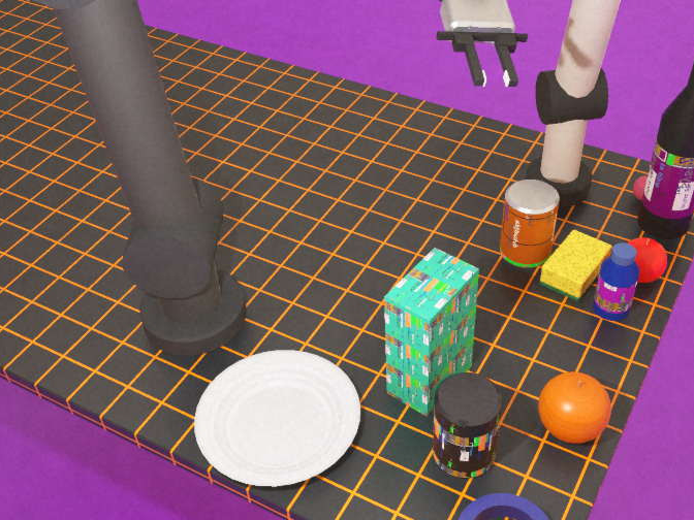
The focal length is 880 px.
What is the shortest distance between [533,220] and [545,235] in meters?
0.040

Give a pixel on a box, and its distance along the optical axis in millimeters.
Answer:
(430, 328), 967 millimeters

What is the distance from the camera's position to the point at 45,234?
1363 millimetres

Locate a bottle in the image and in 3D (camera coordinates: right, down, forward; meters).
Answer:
(617, 283), at (0.350, 0.030, 1.130)

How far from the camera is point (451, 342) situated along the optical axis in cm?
103.8

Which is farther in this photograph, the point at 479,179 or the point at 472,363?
the point at 479,179

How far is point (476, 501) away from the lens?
0.966 metres

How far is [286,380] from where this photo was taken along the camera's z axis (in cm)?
112.4

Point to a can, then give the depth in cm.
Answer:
[529, 223], 119.5 cm

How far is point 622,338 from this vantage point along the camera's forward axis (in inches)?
45.45

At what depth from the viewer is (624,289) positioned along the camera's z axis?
1135 millimetres

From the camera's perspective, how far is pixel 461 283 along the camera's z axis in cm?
99.4

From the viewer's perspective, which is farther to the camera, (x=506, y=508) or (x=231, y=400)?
(x=231, y=400)

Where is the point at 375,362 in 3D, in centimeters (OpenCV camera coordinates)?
(3.7, 13.4, 114.6)

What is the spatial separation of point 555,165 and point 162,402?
669 millimetres

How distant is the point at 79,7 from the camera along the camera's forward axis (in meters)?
0.834

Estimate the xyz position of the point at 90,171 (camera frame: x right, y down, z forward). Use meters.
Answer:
(-0.429, -0.147, 1.473)

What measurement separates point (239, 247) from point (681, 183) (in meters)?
0.643

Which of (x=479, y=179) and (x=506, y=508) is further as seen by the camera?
(x=479, y=179)

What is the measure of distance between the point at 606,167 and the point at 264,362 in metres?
0.662
